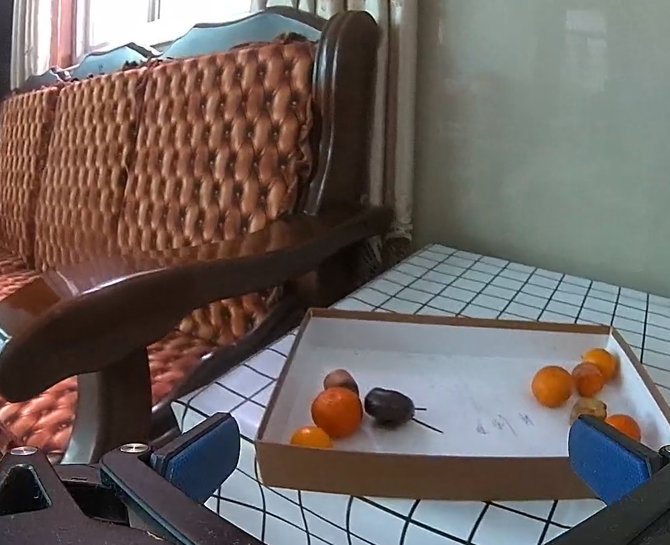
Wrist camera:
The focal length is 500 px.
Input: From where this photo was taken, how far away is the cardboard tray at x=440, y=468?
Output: 12.5 inches
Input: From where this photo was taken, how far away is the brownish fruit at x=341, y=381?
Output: 16.7 inches
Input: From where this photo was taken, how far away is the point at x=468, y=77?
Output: 30.8 inches
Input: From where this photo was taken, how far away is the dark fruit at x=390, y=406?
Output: 15.8 inches
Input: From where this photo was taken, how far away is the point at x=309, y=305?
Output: 30.7 inches
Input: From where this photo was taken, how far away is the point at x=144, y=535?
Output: 2.5 inches
